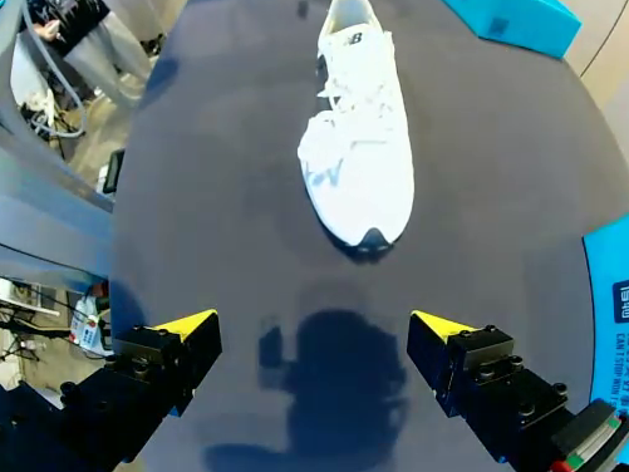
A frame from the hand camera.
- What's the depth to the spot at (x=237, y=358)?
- Around 23.5 cm
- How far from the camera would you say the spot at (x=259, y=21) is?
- Around 37.2 cm
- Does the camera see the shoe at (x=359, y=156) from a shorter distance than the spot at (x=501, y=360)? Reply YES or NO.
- NO
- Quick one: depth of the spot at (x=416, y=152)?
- Around 27.5 cm
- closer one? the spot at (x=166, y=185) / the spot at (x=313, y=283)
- The spot at (x=313, y=283)
